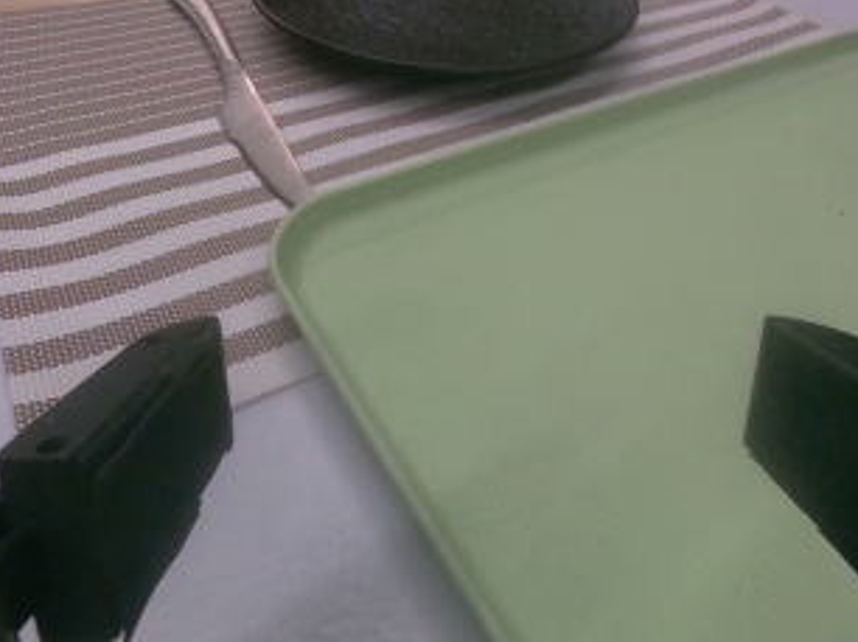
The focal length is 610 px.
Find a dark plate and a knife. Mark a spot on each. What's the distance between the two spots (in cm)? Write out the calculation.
Dark plate: at (444, 21), depth ≈ 32.6 cm
Knife: at (248, 127), depth ≈ 25.9 cm
Gap across the image ≈ 11.5 cm
Depth gap = 32.6 - 25.9 = 6.7 cm
Distance = √(gap across the image² + depth gap²) = √(11.5² + 6.7²) = 13.3 cm
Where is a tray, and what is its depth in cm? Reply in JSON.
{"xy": [531, 287], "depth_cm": 20.4}
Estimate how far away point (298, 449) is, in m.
0.16
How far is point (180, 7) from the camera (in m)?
0.34
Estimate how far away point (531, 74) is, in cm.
30.4
